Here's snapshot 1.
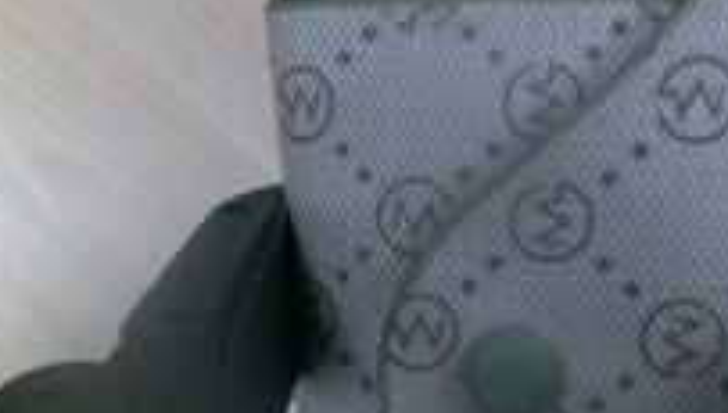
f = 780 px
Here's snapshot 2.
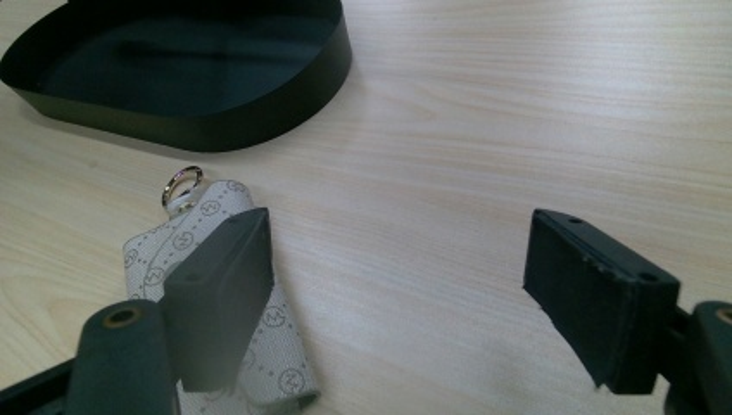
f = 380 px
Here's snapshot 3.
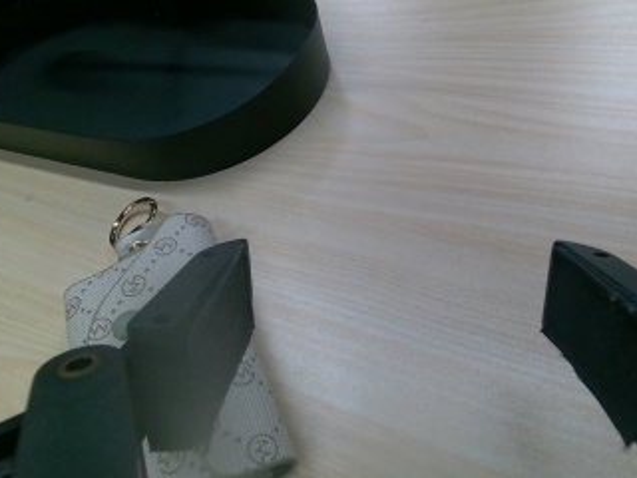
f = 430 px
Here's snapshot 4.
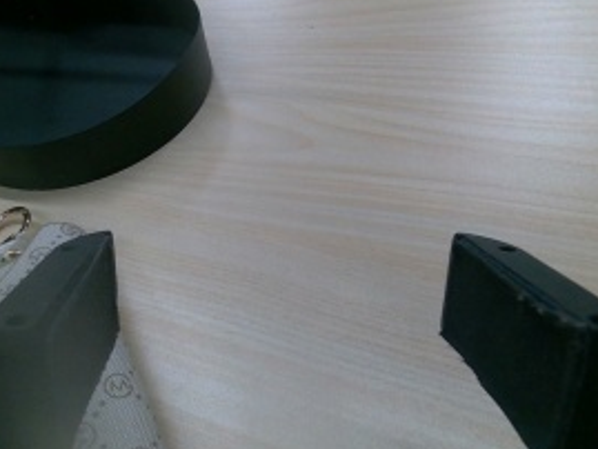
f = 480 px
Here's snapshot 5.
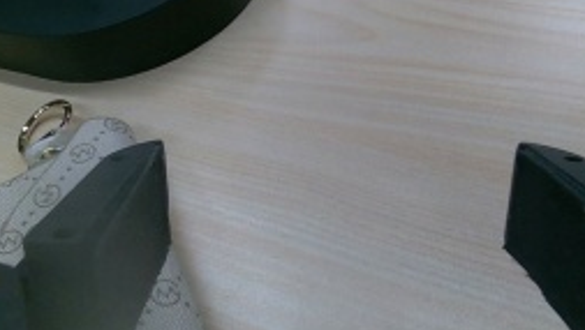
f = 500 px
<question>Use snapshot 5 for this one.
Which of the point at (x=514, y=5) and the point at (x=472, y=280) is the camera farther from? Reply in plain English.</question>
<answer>For the point at (x=514, y=5) versus the point at (x=472, y=280), the deeper object is the point at (x=514, y=5).</answer>
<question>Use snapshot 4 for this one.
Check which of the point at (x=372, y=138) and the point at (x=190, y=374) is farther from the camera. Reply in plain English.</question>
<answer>Of the point at (x=372, y=138) and the point at (x=190, y=374), the one farther from the camera is the point at (x=372, y=138).</answer>
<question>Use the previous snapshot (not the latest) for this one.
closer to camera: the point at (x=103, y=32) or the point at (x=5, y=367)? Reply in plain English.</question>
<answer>Of the point at (x=103, y=32) and the point at (x=5, y=367), nearest the camera position is the point at (x=5, y=367).</answer>
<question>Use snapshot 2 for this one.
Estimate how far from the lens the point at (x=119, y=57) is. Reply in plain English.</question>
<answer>From where the picture was taken, the point at (x=119, y=57) is about 32.2 cm away.</answer>
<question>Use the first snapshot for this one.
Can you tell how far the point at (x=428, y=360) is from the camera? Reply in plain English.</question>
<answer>The distance between the camera and the point at (x=428, y=360) comes out to 8.1 cm.</answer>
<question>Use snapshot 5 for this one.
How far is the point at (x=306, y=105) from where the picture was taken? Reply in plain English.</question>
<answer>The picture puts the point at (x=306, y=105) at a depth of 20.3 cm.</answer>
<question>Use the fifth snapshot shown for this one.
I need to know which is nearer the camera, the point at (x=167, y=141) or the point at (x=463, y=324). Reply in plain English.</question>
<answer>Between the point at (x=167, y=141) and the point at (x=463, y=324), the one more in the foreground is the point at (x=463, y=324).</answer>
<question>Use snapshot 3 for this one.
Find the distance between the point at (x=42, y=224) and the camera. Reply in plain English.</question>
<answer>The depth of the point at (x=42, y=224) is 24.1 cm.</answer>
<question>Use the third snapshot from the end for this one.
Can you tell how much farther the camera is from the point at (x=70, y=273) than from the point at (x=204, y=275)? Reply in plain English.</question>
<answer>Compared with the point at (x=204, y=275), the point at (x=70, y=273) is farther from the lens by 12.9 cm.</answer>
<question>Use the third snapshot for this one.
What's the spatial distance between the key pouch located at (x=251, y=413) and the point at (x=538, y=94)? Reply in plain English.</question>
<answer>The 3D distance between the key pouch located at (x=251, y=413) and the point at (x=538, y=94) comes to 19.2 cm.</answer>
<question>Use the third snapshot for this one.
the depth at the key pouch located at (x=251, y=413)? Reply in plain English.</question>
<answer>The camera sees the key pouch located at (x=251, y=413) at a depth of 13.0 cm.</answer>
